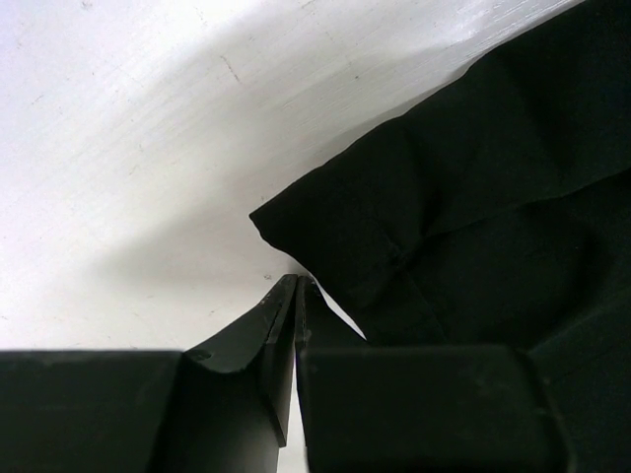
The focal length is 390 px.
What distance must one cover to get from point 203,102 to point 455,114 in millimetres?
74

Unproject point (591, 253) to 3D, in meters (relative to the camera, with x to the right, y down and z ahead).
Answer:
(0.084, 0.003, 0.112)

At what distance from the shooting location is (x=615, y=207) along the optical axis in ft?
0.345

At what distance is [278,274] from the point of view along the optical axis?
0.151m

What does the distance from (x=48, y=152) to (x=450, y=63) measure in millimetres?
140

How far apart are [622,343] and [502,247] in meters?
0.054

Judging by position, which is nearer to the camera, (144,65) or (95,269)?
(144,65)

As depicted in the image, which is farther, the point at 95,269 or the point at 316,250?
the point at 95,269

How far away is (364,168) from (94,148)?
0.315ft

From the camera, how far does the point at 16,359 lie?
33mm

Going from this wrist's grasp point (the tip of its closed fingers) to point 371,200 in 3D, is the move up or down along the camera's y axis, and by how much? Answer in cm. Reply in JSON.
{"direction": "up", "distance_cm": 2.9}

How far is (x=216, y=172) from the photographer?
13.1cm

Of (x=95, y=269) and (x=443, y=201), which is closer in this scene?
(x=443, y=201)

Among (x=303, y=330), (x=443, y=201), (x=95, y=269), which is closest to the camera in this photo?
(x=303, y=330)

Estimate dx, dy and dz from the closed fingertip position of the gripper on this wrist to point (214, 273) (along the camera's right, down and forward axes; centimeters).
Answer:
(-3.4, -0.4, 0.9)

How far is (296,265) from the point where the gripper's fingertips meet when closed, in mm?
8

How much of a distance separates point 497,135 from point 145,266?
0.141 metres

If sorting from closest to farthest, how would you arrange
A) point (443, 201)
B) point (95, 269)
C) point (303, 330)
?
1. point (303, 330)
2. point (443, 201)
3. point (95, 269)

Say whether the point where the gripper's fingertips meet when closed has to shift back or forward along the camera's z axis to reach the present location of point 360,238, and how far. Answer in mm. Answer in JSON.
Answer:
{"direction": "back", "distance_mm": 26}

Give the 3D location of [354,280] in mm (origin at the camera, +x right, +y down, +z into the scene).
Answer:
(16, 13, 131)

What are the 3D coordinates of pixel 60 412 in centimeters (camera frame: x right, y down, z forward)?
(-2.0, 1.4, 3.0)

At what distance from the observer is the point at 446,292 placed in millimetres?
129

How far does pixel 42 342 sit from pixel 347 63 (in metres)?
0.225

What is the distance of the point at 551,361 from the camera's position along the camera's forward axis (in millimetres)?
133

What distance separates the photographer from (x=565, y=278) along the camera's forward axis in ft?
0.389

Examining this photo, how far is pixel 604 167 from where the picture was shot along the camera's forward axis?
97mm

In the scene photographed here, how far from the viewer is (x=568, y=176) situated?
10.1 cm
